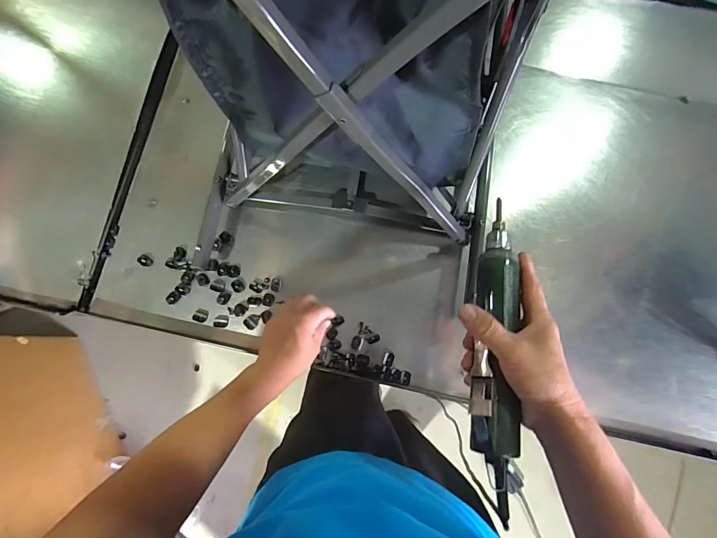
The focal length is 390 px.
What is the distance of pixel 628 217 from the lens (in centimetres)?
62.8

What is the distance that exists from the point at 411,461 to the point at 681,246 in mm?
789

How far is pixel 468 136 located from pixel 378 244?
221 millimetres

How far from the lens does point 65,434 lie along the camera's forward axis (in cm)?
100.2

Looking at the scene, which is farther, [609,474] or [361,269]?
[361,269]

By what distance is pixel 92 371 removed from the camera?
1323 millimetres

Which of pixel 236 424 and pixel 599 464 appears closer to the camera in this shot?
pixel 599 464

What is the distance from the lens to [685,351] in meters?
0.590

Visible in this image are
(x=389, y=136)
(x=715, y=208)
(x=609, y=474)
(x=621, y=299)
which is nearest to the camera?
(x=609, y=474)

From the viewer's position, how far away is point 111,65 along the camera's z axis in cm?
64.2

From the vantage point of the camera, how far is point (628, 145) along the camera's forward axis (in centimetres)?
64.8

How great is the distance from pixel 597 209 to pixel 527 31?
1.129ft

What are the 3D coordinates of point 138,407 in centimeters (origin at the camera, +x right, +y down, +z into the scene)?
(-73.1, 45.8, 130.2)

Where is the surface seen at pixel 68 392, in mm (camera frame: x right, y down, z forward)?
(-814, 345, 1101)

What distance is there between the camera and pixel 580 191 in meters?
0.630

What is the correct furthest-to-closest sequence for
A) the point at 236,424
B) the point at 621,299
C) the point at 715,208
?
the point at 715,208
the point at 621,299
the point at 236,424

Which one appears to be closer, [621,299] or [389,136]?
[389,136]

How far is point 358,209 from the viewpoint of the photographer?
0.592 m

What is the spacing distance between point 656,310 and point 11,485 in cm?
126.9

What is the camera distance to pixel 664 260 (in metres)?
0.620

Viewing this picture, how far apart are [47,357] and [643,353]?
140.9cm

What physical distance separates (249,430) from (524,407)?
1125 millimetres

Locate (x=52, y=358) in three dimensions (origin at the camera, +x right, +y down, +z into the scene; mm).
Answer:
(-872, 255, 1119)
